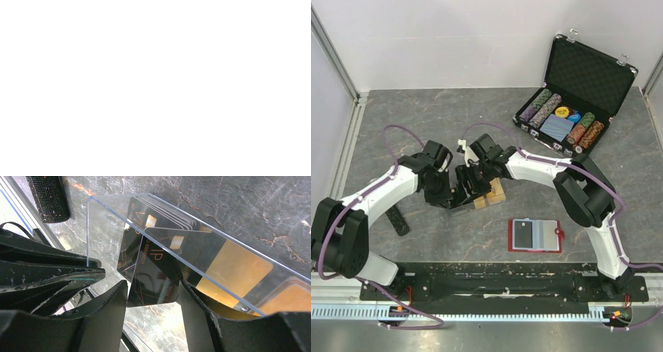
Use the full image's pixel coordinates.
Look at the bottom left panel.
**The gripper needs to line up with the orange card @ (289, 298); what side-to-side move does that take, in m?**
0.096 meters right

